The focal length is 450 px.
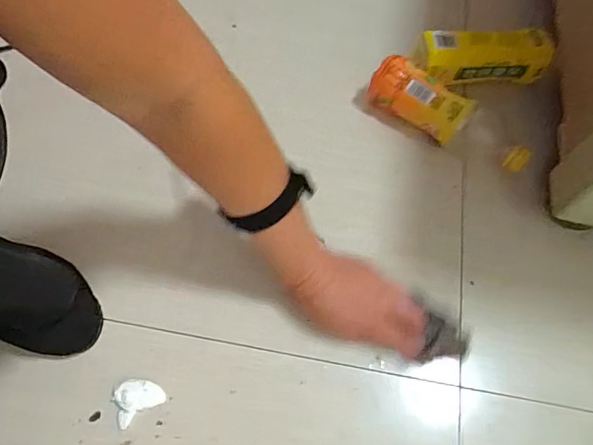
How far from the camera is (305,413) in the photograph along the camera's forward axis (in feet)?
1.413

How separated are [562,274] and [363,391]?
26.2cm

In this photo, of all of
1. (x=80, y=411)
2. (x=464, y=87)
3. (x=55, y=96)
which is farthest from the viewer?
(x=464, y=87)

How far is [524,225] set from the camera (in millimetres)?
520

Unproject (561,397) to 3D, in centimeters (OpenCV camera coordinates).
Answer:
(26.1, 17.2, 44.0)

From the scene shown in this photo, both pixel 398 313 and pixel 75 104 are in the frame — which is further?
pixel 75 104

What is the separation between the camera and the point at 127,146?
526mm

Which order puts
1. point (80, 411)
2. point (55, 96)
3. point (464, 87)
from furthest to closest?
point (464, 87) > point (55, 96) > point (80, 411)

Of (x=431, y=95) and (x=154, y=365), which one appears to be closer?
(x=154, y=365)

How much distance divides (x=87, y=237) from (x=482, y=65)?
523 mm

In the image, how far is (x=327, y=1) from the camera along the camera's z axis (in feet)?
2.902

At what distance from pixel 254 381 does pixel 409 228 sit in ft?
0.774

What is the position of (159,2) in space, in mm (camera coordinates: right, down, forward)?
(-70, -112, 228)

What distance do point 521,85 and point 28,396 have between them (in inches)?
26.66

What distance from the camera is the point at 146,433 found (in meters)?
0.417

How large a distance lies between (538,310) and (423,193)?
0.583 ft

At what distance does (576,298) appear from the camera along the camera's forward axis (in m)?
0.487

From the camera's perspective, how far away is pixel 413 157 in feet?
1.823

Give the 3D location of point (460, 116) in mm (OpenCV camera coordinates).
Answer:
(189, -122, 514)

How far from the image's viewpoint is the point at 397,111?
22.09 inches

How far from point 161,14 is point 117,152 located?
327 millimetres

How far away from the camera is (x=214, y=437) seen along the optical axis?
419 mm

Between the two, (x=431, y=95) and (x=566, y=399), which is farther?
(x=431, y=95)
